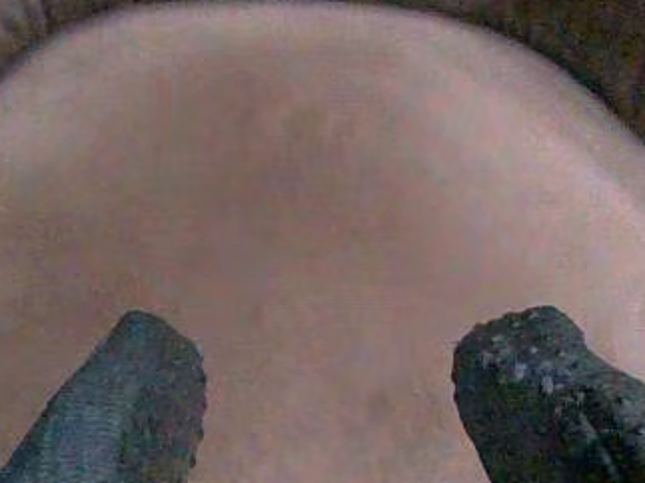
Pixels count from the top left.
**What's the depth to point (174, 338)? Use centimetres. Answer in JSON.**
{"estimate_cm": 9.5}

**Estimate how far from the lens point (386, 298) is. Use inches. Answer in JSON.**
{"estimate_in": 20.6}

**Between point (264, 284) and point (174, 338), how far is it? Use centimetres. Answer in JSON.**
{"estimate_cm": 42.3}

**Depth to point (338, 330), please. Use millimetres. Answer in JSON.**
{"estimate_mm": 504}

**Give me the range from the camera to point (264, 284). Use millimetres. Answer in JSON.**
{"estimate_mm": 517}

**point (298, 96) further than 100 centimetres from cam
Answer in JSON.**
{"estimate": false}

